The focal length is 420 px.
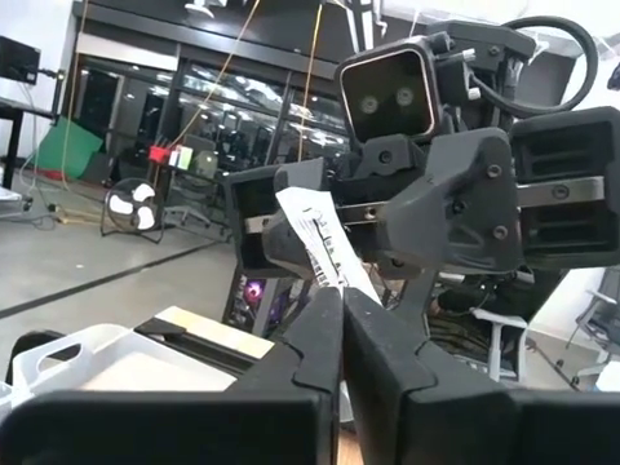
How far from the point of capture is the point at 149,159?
4575 mm

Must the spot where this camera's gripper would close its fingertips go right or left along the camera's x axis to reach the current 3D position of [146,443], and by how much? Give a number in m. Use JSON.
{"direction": "left", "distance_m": 0.023}

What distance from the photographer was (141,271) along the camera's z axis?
337.7 cm

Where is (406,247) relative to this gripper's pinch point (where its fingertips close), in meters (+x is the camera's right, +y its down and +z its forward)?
(0.024, -0.015, 0.033)

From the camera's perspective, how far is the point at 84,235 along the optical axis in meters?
3.85

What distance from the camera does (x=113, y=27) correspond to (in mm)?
4577

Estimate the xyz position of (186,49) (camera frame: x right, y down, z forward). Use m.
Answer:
(-1.359, -2.010, 4.577)

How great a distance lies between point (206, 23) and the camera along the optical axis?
14.842ft

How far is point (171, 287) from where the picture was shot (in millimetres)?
3216

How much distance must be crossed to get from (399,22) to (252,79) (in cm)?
164.2

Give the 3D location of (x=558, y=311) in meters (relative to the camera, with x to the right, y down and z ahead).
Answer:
(2.405, 0.770, 4.047)

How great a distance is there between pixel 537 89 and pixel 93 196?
487.0 cm

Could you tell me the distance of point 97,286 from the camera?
9.380 feet

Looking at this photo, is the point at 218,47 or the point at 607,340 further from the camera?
the point at 218,47

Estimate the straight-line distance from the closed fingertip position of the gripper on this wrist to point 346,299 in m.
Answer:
0.01

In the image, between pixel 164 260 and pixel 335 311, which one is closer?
pixel 335 311

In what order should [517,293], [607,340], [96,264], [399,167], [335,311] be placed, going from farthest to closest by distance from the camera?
1. [607,340]
2. [96,264]
3. [517,293]
4. [399,167]
5. [335,311]

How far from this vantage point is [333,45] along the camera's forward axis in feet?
14.67

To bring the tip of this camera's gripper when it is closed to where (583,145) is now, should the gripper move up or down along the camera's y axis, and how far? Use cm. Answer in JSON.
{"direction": "up", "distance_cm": 5.4}

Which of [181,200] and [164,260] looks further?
[181,200]

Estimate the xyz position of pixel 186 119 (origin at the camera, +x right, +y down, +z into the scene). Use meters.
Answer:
(-1.382, -1.263, 4.659)

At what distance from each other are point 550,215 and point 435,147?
5.6 centimetres

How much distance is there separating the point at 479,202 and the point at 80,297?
114.30 inches

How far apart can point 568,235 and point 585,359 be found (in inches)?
177.40

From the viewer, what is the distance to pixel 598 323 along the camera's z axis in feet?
11.92

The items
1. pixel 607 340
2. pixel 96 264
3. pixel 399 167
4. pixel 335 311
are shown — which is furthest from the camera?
pixel 607 340

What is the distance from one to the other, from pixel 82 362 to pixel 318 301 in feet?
1.60
